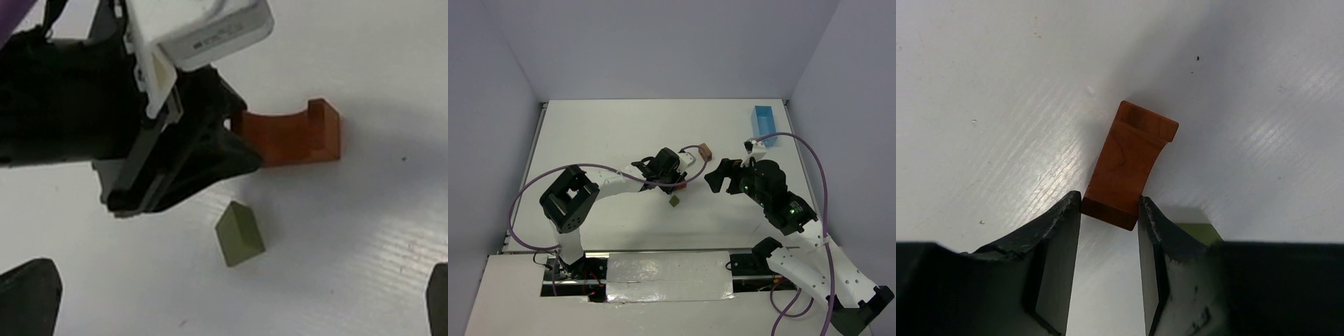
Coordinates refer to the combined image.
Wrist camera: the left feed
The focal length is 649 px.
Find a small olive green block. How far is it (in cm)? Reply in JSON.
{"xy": [239, 234], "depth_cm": 38.4}
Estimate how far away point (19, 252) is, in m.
0.479
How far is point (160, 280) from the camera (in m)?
0.421
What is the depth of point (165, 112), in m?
0.267
